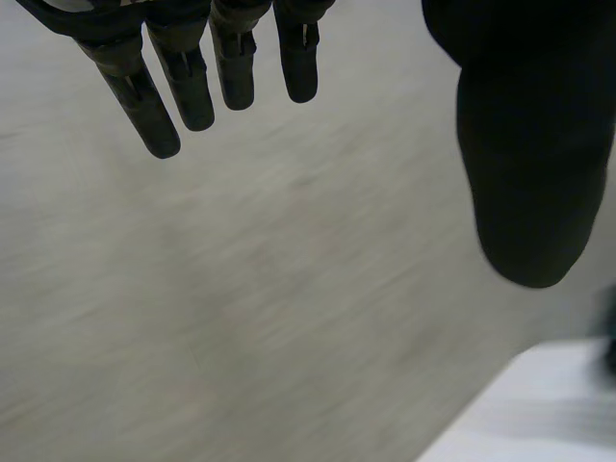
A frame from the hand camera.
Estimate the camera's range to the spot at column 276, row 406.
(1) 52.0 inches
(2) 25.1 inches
(2)

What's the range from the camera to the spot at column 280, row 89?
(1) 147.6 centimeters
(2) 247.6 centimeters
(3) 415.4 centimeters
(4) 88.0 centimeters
(4)

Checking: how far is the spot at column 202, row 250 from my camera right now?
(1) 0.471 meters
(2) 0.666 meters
(2)

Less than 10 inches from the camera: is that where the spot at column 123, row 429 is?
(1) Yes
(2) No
(2)

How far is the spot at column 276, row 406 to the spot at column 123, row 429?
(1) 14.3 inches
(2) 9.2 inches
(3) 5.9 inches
(2)

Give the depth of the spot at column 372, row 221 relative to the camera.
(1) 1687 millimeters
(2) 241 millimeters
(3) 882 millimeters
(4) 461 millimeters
(3)

